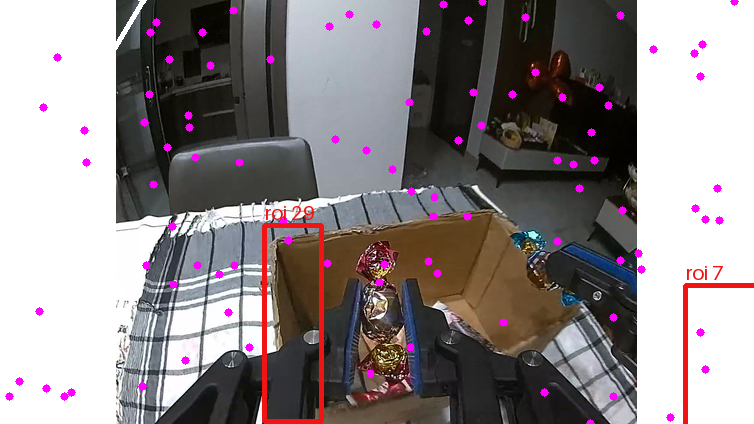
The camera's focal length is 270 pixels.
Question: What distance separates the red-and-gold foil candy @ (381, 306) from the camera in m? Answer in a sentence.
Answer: It's 0.11 metres away.

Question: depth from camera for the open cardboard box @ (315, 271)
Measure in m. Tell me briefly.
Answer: Roughly 0.25 metres.

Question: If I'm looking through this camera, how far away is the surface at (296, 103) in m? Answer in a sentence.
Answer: Its depth is about 1.13 metres.

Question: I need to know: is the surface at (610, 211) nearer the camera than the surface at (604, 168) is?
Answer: Yes.

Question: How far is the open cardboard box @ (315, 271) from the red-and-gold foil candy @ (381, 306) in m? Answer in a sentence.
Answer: They're about 0.15 metres apart.

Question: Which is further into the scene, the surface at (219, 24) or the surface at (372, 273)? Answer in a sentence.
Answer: It's the surface at (219, 24).

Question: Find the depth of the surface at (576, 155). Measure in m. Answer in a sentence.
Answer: It's 2.25 metres away.

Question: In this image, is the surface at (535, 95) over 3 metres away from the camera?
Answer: No.

